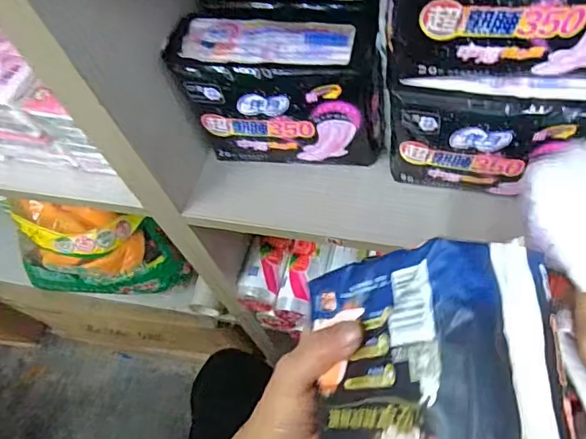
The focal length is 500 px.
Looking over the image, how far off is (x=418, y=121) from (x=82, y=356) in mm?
1015

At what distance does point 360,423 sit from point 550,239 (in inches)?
5.77

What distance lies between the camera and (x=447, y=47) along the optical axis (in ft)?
1.070

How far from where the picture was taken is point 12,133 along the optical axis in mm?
490

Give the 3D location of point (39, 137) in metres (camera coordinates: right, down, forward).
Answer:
(-0.218, -0.074, 0.488)

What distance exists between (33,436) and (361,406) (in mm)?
1116

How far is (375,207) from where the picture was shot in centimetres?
48.5

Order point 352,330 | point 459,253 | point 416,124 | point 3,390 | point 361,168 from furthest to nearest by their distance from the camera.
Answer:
point 3,390 → point 361,168 → point 416,124 → point 352,330 → point 459,253

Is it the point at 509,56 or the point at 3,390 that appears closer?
the point at 509,56

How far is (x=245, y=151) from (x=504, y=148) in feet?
0.777

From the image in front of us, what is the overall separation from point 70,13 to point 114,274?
45.3cm

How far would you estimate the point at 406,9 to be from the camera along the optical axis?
0.313 metres

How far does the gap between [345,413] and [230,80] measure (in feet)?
0.880

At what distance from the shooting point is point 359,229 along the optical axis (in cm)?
49.7

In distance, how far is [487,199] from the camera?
1.391 feet

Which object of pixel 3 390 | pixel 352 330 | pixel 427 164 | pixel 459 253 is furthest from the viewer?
pixel 3 390

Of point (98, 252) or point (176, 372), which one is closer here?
point (98, 252)

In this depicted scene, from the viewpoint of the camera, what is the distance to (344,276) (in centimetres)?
28.9

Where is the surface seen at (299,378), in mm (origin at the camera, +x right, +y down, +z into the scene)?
(6, 87, 284)

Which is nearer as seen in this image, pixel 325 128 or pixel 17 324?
pixel 325 128

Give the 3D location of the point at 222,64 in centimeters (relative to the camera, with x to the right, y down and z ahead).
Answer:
(-5.1, -12.3, 41.0)

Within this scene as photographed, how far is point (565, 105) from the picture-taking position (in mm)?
337

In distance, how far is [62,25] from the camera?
33.6 cm
